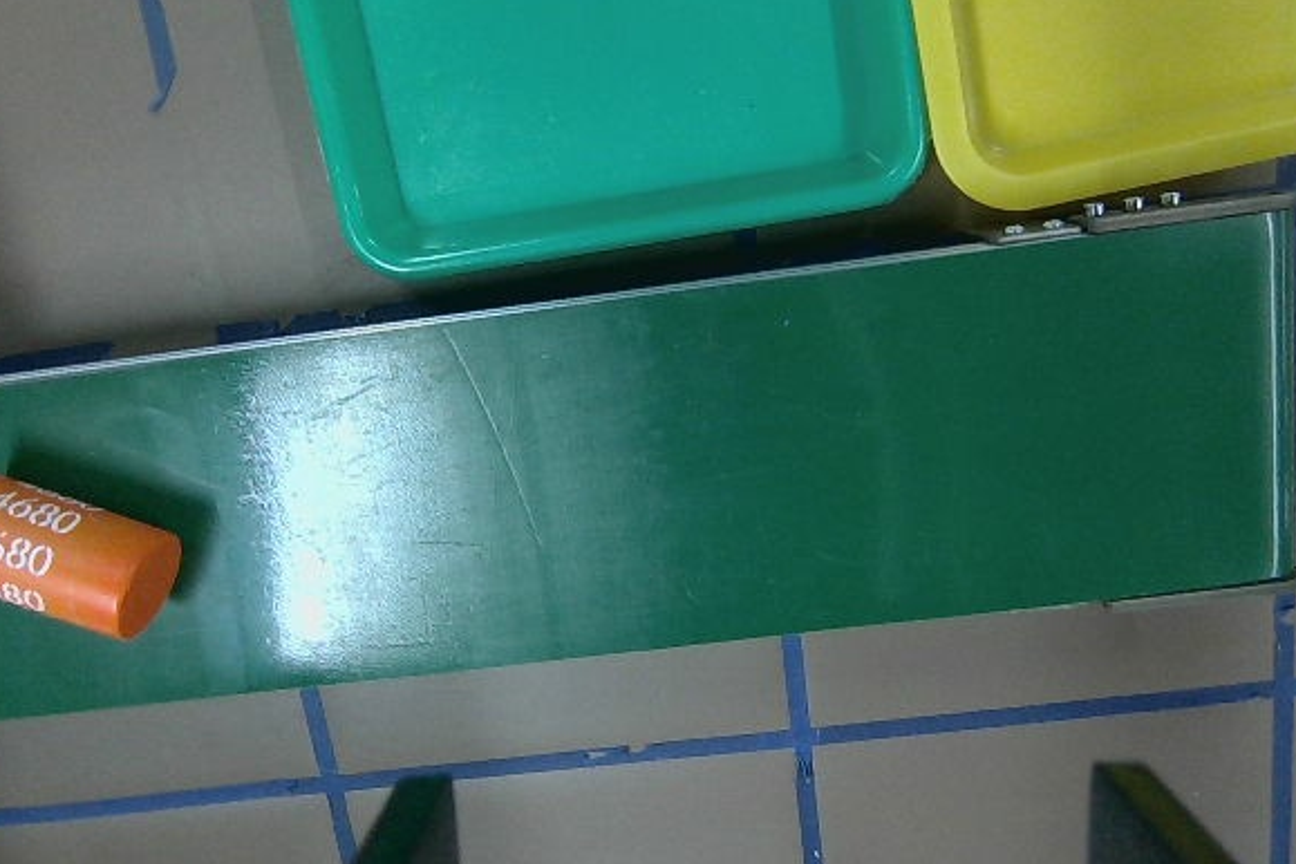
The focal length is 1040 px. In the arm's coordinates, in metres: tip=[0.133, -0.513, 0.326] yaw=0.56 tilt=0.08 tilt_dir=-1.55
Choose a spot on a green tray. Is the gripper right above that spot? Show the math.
Green tray: at (587, 63)
Going straight down, the gripper lands at: (747, 443)
Error right in the image ≈ -0.066 m
Error up in the image ≈ 0.156 m
Image right, in the arm's axes = (cos(yaw), sin(yaw)) = (cos(0.56), sin(0.56)) = (0.847, 0.531)
Image up, in the arm's axes = (-sin(yaw), cos(yaw)) = (-0.531, 0.847)
Move = error right × image right + error up × image up = -0.066 × (0.847, 0.531) + 0.156 × (-0.531, 0.847) = (-0.139, 0.097) m
New position = tip + move = (0.133, -0.513) + (-0.139, 0.097) = (-0.006, -0.416) m
Distance to move = √((-0.139)² + 0.097²) = 0.169 m
Lined up (within 0.02 m)? 0.169 ≥ 0.02, so no
